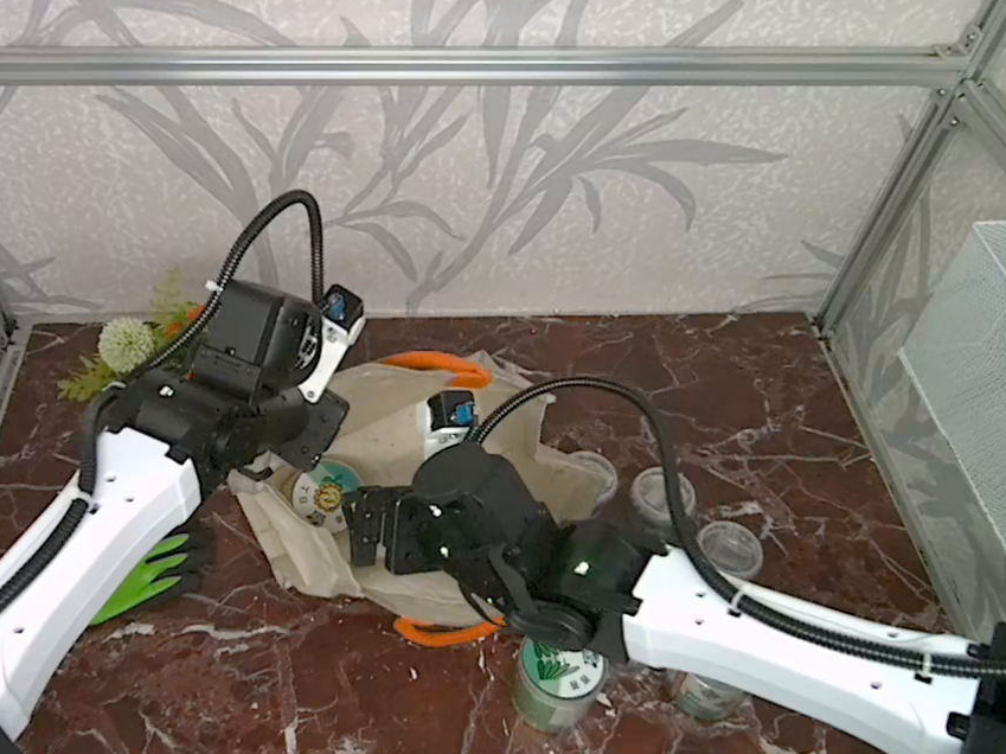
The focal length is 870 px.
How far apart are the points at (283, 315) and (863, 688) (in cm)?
41.5
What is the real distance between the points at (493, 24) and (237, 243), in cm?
50.6
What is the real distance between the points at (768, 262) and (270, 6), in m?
0.750
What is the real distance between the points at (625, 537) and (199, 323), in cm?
32.6
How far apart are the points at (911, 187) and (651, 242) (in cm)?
31.0
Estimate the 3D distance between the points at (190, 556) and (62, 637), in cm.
50.1
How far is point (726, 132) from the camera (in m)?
1.061
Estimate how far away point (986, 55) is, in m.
0.939
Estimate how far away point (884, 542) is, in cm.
101.5
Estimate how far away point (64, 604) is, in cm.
47.1
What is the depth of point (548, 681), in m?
0.816
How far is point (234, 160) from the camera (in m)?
1.074
